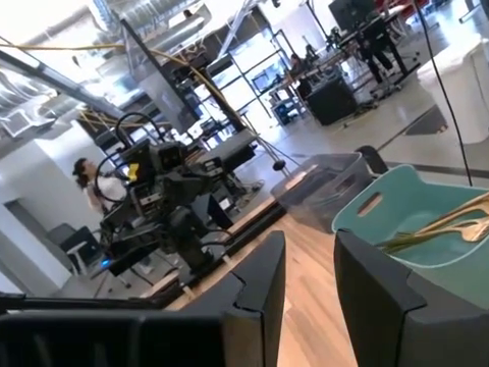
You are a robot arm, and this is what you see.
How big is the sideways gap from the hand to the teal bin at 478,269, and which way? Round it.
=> The sideways correction needed to align the end effector with the teal bin at 478,269 is 16 cm to the right.
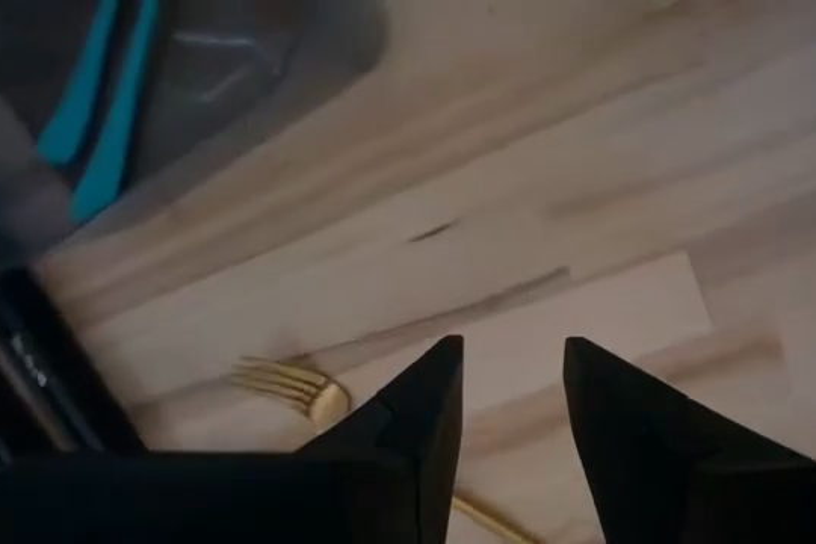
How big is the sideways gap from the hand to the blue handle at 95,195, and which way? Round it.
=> The sideways correction needed to align the end effector with the blue handle at 95,195 is 19 cm to the left.
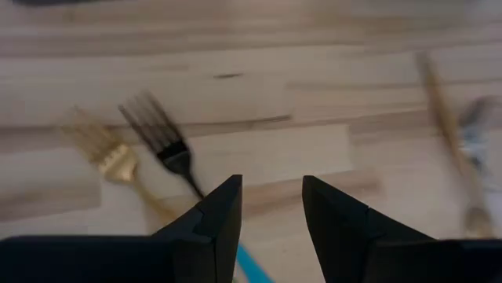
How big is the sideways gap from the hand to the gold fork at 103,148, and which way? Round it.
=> The sideways correction needed to align the end effector with the gold fork at 103,148 is 12 cm to the left.
